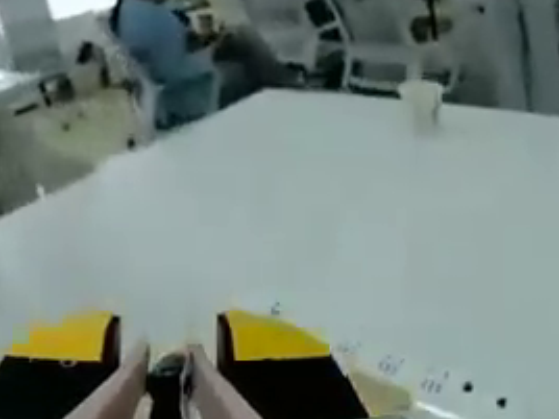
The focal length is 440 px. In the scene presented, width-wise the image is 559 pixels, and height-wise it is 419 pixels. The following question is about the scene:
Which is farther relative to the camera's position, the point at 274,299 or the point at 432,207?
the point at 432,207

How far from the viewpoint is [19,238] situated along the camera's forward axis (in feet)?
1.858

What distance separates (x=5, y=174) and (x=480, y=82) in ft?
8.772

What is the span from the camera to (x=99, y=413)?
67mm

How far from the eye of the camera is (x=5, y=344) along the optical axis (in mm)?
382

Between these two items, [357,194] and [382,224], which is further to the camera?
[357,194]

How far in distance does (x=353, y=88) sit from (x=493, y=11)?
32.60 inches

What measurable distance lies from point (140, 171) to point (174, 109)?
1185 millimetres

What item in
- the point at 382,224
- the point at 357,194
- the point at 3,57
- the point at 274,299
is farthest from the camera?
the point at 3,57

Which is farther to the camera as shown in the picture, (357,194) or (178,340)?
(357,194)

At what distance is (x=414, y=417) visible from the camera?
0.901ft

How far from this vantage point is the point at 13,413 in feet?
0.201

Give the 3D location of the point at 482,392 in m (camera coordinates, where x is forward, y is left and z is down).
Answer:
(0.303, -0.166, 0.150)

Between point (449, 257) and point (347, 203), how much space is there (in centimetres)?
16.8

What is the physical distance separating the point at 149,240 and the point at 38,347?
475mm

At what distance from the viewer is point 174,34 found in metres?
1.646

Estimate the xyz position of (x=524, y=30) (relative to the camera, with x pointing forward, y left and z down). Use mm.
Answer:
(1736, -1205, -731)

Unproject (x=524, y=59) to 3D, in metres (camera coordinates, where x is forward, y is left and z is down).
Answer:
(1.815, -1.221, -0.617)

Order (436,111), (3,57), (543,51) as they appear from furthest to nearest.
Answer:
(3,57)
(543,51)
(436,111)

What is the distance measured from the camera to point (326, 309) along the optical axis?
416 millimetres

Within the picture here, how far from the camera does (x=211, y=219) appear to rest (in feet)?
1.888

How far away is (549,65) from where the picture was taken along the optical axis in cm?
166.8

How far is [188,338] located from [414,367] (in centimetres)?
20.2
